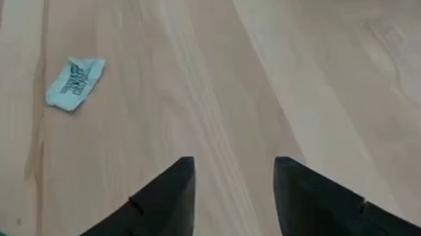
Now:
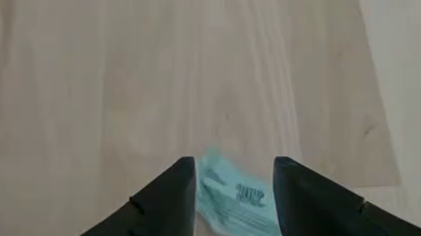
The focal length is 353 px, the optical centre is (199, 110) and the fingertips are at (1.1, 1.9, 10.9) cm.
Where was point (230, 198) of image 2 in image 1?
out of view
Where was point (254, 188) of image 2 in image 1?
out of view
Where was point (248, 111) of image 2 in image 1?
[215, 208]
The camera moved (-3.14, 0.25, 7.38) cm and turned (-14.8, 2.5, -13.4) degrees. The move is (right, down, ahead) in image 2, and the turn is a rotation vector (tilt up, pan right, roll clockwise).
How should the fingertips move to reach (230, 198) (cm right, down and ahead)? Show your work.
Match in image 1: out of view, so can't triangulate
Depth by eye ≈ 15.2 cm
Right of the camera = (x - centre x) · depth / focal length = (230 - 199) · 15.2 / 353 = 1.3 cm
Down from the camera = (y - centre y) · depth / focal length = (198 - 110) · 15.2 / 353 = 3.8 cm
From the fingertips = (right, down, depth) - fingertips = (1.3, 3.8, 15.2) - (1.1, 1.9, 10.9) = (0.2, 1.9, 4.3) cm
If I closed now, would that point be between the fingertips? no
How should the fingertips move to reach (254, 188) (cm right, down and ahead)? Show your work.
Match in image 1: out of view, so can't triangulate
Depth by eye ≈ 15.4 cm
Right of the camera = (x - centre x) · depth / focal length = (254 - 199) · 15.4 / 353 = 2.4 cm
Down from the camera = (y - centre y) · depth / focal length = (188 - 110) · 15.4 / 353 = 3.4 cm
From the fingertips = (right, down, depth) - fingertips = (2.4, 3.4, 15.4) - (1.1, 1.9, 10.9) = (1.3, 1.5, 4.5) cm
If I closed now, would that point be between the fingertips? no
